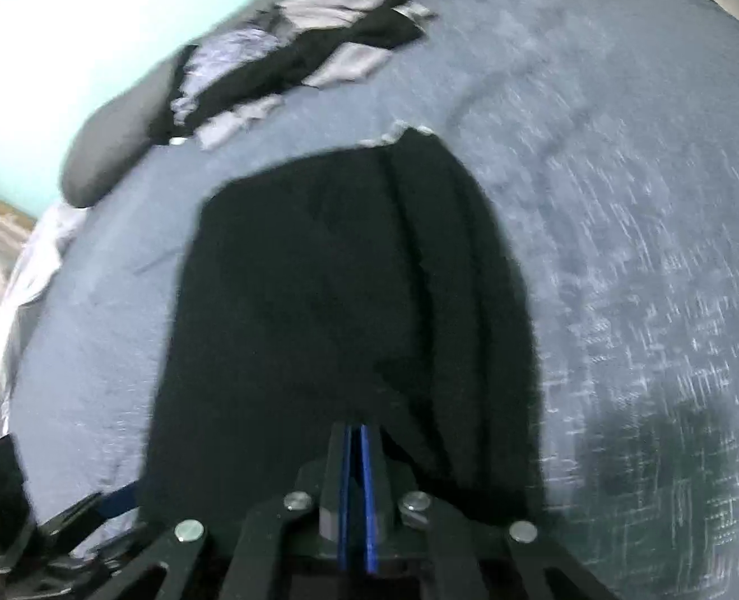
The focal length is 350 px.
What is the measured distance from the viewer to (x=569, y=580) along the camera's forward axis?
40 mm

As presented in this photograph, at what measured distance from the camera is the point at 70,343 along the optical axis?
42.2 centimetres

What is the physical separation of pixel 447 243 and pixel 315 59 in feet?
1.44

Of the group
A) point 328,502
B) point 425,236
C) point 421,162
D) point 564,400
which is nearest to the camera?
point 328,502

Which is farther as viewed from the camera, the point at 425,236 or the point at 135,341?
the point at 135,341

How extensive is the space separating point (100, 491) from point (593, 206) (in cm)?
47.0

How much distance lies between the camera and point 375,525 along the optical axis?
0.06m

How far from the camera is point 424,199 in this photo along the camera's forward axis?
0.589 feet

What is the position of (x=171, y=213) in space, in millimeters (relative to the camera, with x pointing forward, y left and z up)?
(413, 272, 129)

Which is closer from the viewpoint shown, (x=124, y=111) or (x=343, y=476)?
(x=343, y=476)

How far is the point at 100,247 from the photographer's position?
1.932ft

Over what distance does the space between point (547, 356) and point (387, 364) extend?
0.231 ft

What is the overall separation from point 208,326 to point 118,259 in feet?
1.37

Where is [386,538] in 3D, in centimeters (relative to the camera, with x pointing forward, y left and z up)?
(5.9, -0.4, -4.9)

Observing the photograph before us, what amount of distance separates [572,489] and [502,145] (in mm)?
205

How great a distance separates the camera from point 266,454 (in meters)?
0.14

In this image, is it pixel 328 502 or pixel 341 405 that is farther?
pixel 341 405

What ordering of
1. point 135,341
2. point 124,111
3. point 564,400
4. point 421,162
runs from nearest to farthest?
1. point 564,400
2. point 421,162
3. point 135,341
4. point 124,111

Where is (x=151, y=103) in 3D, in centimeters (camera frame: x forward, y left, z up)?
(68.1, 57.1, 55.9)

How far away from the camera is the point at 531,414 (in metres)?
0.12

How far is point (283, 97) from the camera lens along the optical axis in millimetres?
464

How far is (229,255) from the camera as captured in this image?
0.21 metres

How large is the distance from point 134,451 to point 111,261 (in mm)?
405
